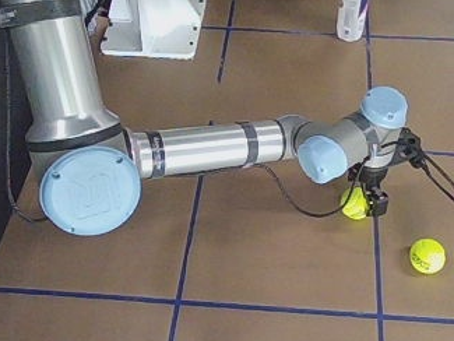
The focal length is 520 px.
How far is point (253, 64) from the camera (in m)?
1.402
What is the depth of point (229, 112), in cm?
130.5
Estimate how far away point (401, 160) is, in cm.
97.3
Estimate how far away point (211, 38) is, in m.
1.461
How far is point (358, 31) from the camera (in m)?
1.416
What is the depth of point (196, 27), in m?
1.455
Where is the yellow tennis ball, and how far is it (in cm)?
(428, 255), 101.9 cm
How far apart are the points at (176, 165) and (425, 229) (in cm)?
57.9
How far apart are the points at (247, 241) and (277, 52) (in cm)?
58.0
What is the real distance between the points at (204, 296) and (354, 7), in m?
0.818
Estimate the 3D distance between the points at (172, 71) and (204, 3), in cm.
27.8
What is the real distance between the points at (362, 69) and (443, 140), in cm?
29.7
